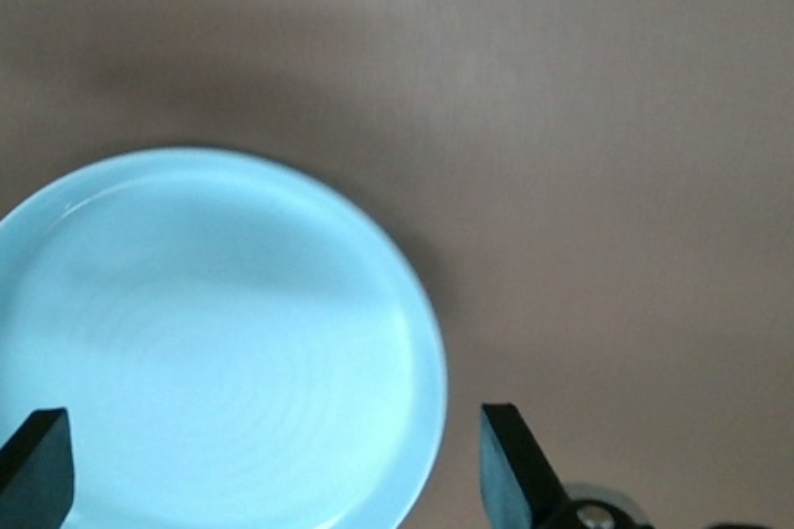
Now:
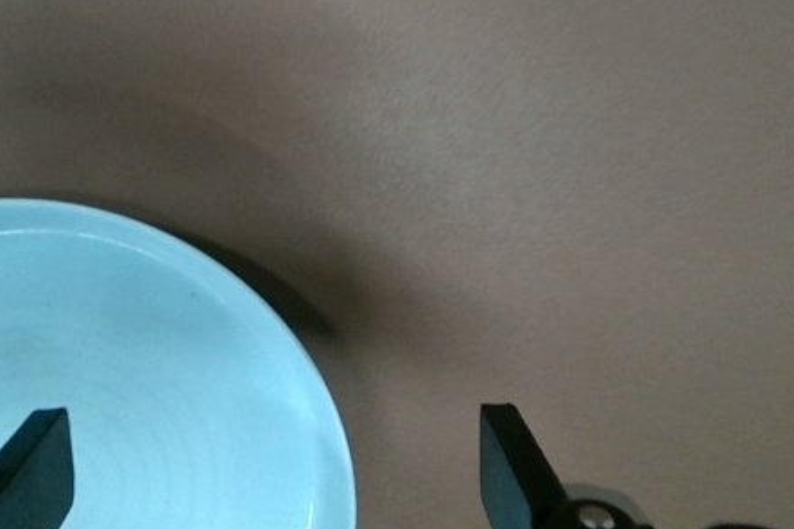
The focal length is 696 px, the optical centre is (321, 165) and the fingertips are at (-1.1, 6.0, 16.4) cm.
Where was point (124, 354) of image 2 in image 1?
[234, 282]
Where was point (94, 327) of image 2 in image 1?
[207, 261]
